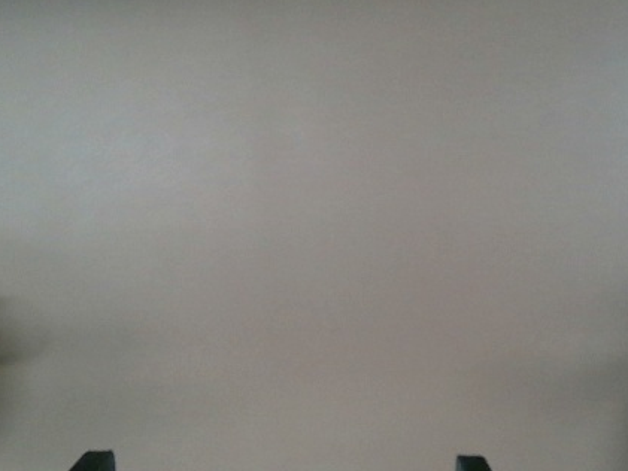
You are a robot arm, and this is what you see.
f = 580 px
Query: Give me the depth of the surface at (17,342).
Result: Estimated at 0.609 m.
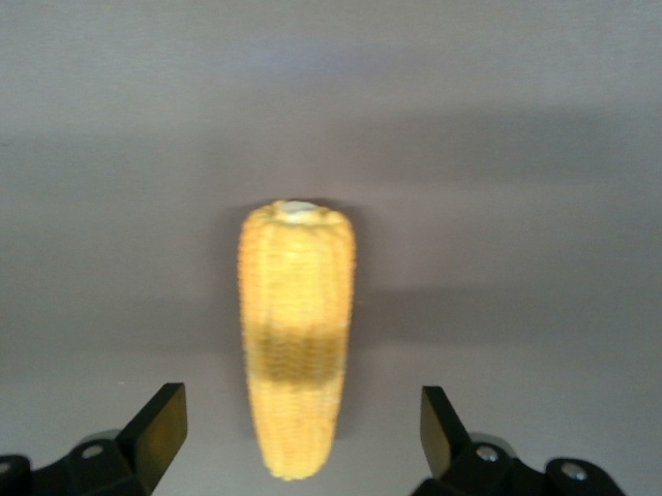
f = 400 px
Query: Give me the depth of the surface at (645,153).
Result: Estimated at 0.181 m.
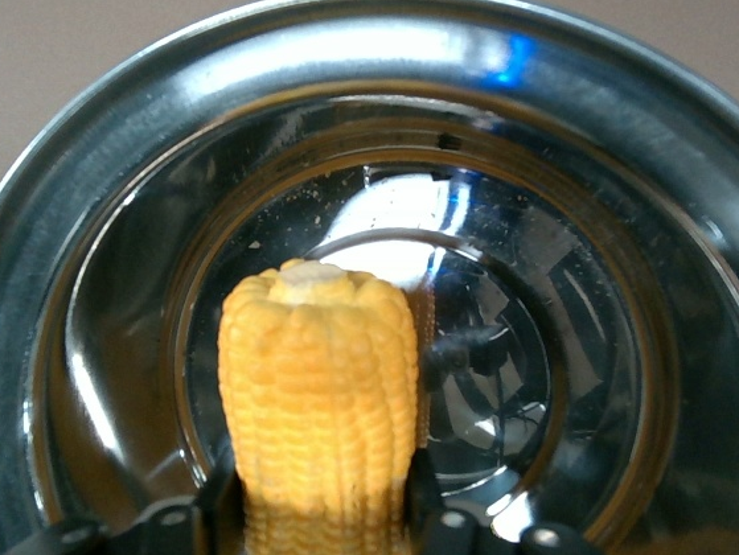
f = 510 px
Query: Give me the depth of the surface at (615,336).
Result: Estimated at 0.174 m.
